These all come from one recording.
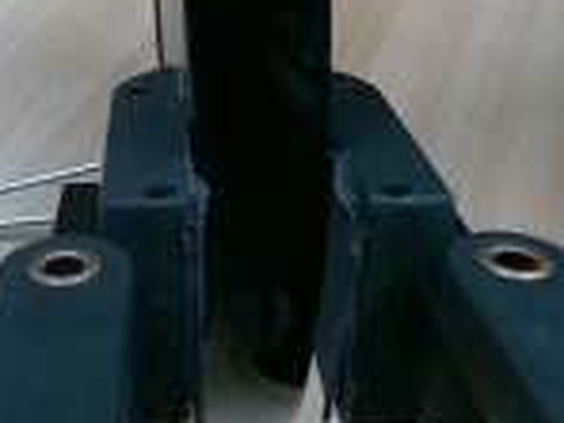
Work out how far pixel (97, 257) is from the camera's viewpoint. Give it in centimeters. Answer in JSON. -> {"value_cm": 7.8}
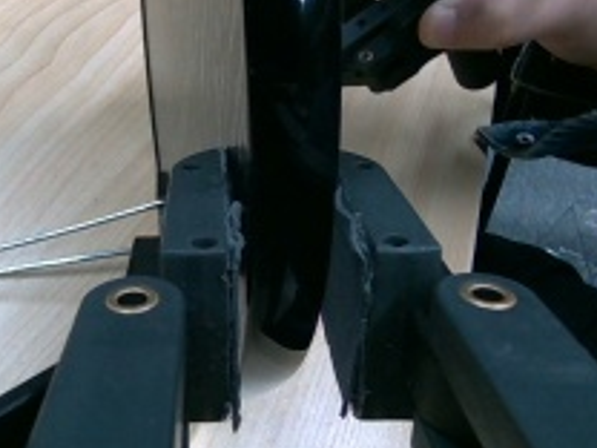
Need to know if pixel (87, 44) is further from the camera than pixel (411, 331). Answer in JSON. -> {"value": true}
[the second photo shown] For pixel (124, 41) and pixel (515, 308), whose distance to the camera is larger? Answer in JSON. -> {"value": "pixel (124, 41)"}
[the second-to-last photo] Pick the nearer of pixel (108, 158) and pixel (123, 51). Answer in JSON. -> {"value": "pixel (108, 158)"}
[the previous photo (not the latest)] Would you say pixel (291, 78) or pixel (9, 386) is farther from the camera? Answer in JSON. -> {"value": "pixel (291, 78)"}
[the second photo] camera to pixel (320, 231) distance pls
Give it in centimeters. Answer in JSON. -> {"value_cm": 8.8}
